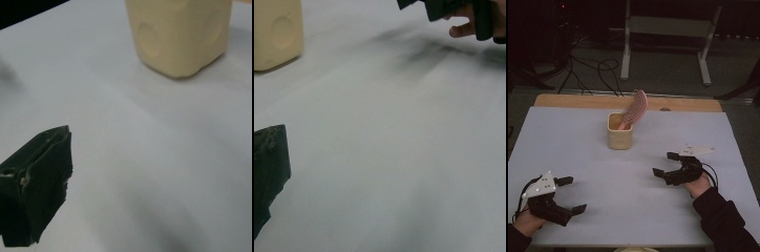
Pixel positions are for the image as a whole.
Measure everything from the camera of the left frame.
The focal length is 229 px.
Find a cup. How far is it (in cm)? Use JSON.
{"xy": [178, 34], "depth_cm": 19.5}
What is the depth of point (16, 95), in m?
0.28
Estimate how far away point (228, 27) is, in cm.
22.7
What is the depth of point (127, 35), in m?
0.33
